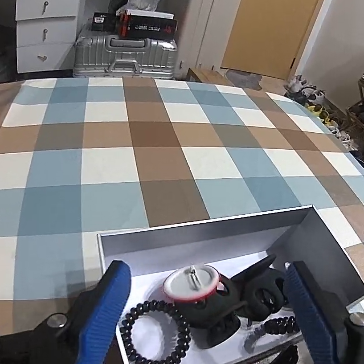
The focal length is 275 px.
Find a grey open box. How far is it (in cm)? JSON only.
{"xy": [208, 235], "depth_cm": 20.5}
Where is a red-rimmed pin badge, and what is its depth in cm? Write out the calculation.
Position in the image: (191, 285)
Edges: (162, 288), (219, 279)
Size in pixels = √((219 - 162)² + (288 - 279)²) = 58 px
Actual size ≈ 4.1 cm
Depth = focal length · actual size / size in pixels = 275 · 4.1 / 58 = 19.4 cm
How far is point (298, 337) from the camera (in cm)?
15.3
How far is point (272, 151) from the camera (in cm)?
40.8
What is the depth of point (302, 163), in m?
0.41
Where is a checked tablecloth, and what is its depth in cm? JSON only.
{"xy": [118, 141], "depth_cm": 33.2}
